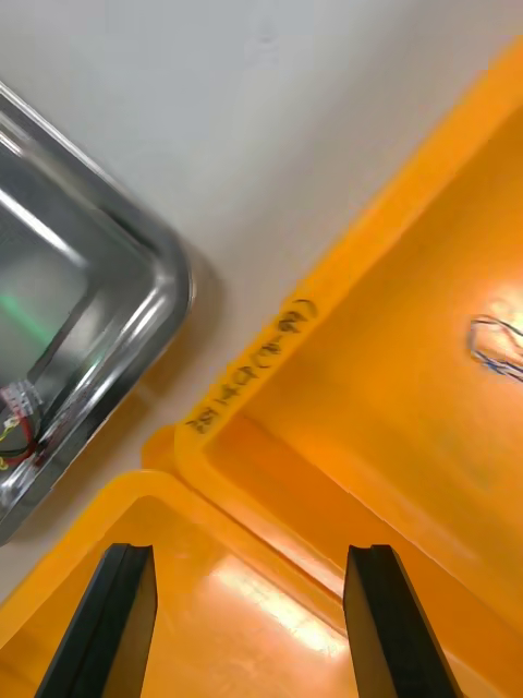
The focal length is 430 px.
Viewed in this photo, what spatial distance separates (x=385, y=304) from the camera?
0.235 m

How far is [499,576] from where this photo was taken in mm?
276

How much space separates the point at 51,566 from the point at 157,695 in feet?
0.640

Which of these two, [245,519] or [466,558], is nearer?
[245,519]

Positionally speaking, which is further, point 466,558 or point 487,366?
point 466,558

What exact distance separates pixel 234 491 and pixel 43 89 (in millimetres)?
227

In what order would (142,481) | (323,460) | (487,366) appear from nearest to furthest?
1. (142,481)
2. (487,366)
3. (323,460)

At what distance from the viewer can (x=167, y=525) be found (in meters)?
0.291

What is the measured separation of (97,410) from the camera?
23.7 cm

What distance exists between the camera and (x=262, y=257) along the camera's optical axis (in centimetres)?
23.6

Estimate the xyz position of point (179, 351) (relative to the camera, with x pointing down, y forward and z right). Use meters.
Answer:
(0.002, 0.256, -0.043)

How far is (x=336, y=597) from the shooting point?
214 mm

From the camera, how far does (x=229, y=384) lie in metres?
0.186

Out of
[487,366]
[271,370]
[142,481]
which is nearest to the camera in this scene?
[271,370]

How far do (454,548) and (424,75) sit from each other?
0.272 meters

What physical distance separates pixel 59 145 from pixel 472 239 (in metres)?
0.208

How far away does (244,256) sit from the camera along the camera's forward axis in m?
0.236

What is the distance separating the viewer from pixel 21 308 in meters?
0.256

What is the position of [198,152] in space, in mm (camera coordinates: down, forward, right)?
(-102, 223, -28)

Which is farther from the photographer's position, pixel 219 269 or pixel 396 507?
pixel 396 507

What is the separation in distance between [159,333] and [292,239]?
0.086 meters

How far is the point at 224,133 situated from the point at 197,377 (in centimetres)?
13.5

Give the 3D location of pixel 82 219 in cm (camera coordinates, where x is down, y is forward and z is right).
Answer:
(-7.2, 23.8, -9.5)
